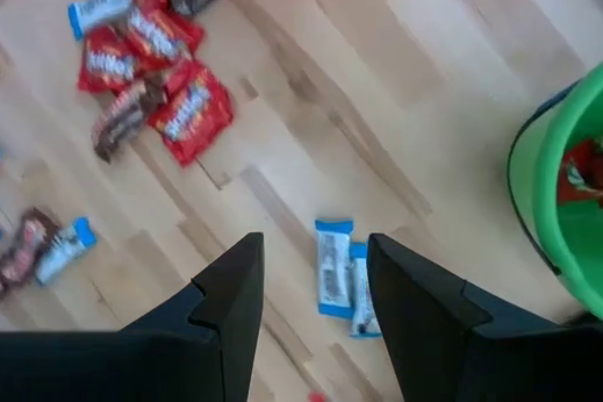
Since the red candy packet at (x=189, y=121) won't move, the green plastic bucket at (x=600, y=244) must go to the left in the image to meet it.
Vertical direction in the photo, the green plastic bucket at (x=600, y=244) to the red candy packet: up.
